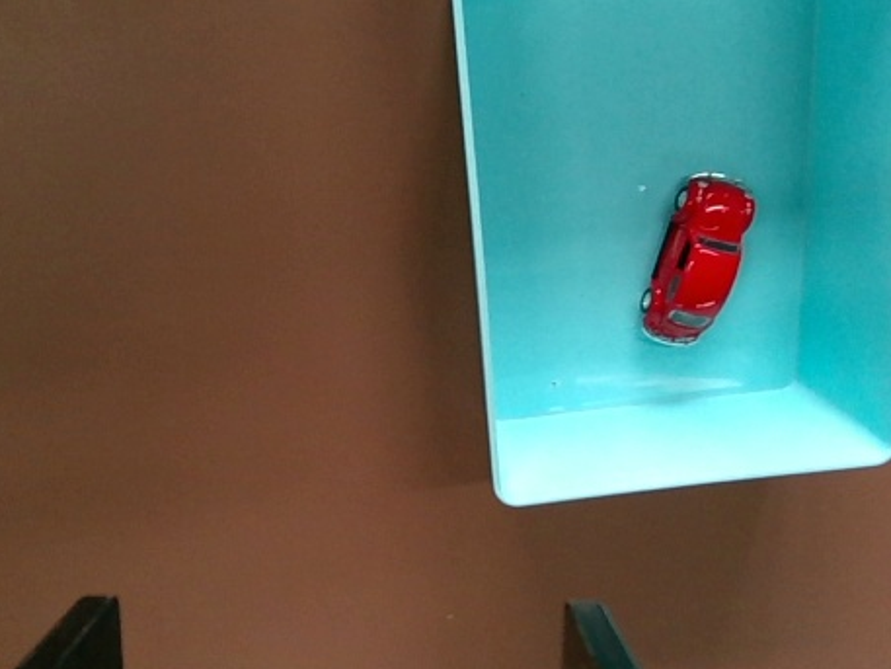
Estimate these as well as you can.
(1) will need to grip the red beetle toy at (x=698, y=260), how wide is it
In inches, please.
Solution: 1.9 inches
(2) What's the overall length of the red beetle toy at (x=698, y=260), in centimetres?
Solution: 10.8 centimetres
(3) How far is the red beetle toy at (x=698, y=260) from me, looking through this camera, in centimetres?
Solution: 46.2 centimetres
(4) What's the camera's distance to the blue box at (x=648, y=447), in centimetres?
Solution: 47.9 centimetres
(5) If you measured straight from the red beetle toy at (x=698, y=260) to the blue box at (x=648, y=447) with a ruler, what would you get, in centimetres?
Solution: 12.1 centimetres
